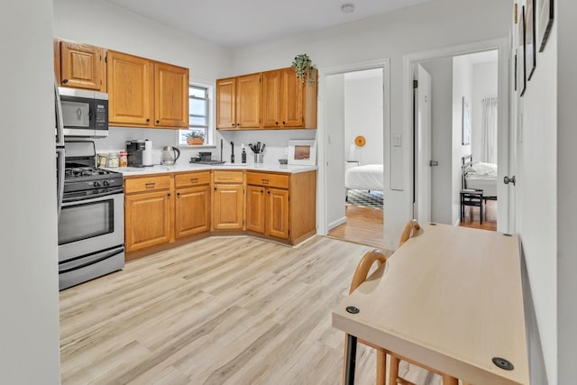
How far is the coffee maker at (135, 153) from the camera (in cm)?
388.9
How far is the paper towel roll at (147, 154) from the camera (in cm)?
392.2
